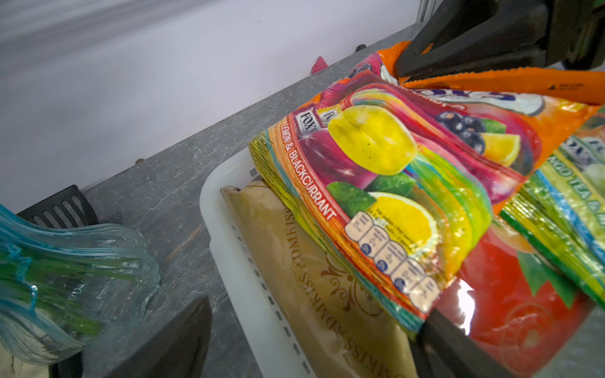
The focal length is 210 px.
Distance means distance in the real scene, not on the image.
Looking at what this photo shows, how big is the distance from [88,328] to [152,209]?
15.4 centimetres

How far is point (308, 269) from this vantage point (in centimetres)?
12.2

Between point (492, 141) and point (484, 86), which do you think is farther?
point (484, 86)

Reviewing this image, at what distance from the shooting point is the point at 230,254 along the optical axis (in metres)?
0.150

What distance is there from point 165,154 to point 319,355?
386mm

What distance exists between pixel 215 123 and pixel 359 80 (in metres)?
0.344

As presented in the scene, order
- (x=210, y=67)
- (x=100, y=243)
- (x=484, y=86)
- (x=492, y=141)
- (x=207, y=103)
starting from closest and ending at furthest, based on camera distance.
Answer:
(x=492, y=141) < (x=484, y=86) < (x=100, y=243) < (x=210, y=67) < (x=207, y=103)

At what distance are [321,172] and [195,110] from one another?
0.361m

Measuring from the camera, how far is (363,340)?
106 millimetres

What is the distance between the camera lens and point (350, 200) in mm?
95

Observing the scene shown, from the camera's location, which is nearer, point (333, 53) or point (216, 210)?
point (216, 210)

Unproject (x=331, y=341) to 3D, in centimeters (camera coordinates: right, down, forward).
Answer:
(1.3, 7.6, 11.1)

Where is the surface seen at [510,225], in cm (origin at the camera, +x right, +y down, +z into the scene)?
(11.0, 2.0, 11.4)

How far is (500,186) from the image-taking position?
83 mm

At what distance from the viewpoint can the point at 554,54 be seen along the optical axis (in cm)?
9.8

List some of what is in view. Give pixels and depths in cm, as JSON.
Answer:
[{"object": "orange lemon-and-blackcurrant bag", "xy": [377, 184], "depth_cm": 9.5}, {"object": "gold bag", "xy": [310, 278], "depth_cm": 12.1}]

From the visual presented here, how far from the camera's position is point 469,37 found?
0.104 m

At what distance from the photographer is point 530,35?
3.69 inches
